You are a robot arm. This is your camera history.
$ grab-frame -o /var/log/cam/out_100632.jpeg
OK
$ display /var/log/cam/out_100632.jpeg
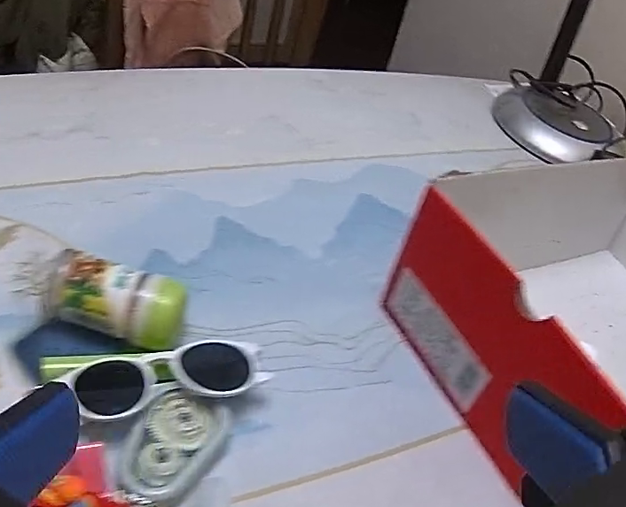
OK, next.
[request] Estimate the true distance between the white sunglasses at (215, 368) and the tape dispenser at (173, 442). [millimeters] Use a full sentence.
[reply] From the white sunglasses at (215, 368) to the tape dispenser at (173, 442) it is 52 mm.
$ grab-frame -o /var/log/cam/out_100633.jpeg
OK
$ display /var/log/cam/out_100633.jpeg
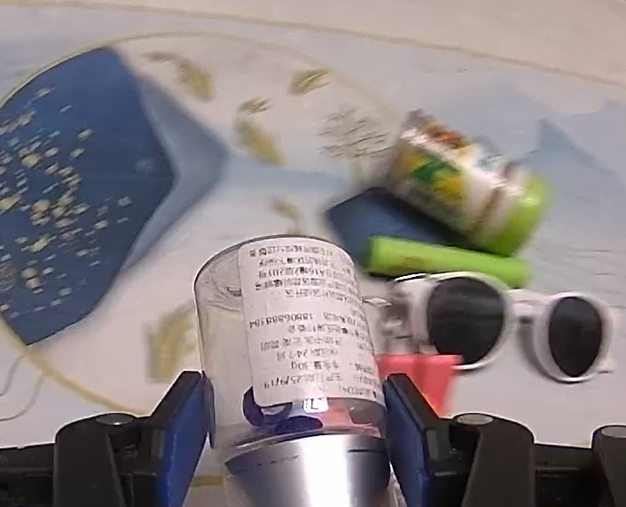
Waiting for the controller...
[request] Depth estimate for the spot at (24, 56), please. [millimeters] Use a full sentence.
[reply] The camera is separated from the spot at (24, 56) by 337 mm.
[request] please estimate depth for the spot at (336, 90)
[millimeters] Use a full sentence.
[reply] The range from the camera to the spot at (336, 90) is 385 mm.
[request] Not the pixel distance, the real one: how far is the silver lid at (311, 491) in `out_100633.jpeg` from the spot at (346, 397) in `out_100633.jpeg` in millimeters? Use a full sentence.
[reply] The silver lid at (311, 491) in `out_100633.jpeg` and the spot at (346, 397) in `out_100633.jpeg` sit about 19 mm from each other.
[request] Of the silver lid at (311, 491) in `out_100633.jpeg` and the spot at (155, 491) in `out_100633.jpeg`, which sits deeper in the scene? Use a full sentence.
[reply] Between the silver lid at (311, 491) in `out_100633.jpeg` and the spot at (155, 491) in `out_100633.jpeg`, the greater distance from the camera belongs to the silver lid at (311, 491) in `out_100633.jpeg`.
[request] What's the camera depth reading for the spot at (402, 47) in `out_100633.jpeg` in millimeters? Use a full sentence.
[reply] The image puts the spot at (402, 47) in `out_100633.jpeg` at a depth of 433 mm.
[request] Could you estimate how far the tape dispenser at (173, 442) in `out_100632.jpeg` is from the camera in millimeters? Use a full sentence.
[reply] From where the picture was taken, the tape dispenser at (173, 442) in `out_100632.jpeg` is about 338 mm away.
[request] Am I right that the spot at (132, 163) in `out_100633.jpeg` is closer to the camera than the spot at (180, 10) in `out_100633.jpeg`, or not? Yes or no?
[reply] Yes.
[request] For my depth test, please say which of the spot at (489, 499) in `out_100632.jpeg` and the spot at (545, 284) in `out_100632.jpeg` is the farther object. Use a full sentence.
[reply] Of the spot at (489, 499) in `out_100632.jpeg` and the spot at (545, 284) in `out_100632.jpeg`, the one sitting further away is the spot at (545, 284) in `out_100632.jpeg`.
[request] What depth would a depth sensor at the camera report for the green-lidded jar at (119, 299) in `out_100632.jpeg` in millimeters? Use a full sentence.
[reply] The green-lidded jar at (119, 299) in `out_100632.jpeg` is at a depth of 369 mm.
